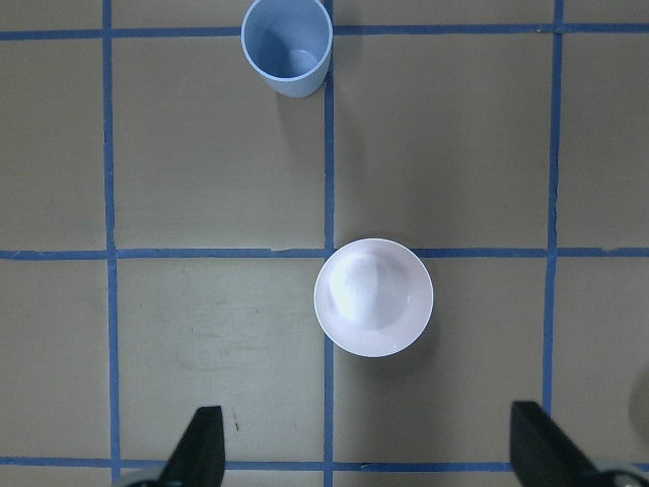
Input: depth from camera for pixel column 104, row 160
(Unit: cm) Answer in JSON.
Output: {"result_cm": 51.8}
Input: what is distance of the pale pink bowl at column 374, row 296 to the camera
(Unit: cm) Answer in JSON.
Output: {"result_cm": 51.9}
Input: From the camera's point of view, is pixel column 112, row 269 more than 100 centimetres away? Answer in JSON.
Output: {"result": false}
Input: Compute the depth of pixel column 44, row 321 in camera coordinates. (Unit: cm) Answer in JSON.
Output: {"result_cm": 53.8}
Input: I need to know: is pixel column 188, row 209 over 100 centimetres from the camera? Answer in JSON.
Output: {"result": false}
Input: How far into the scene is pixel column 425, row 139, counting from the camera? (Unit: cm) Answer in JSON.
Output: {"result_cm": 50.7}
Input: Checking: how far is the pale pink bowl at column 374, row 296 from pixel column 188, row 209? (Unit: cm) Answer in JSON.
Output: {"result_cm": 22.6}
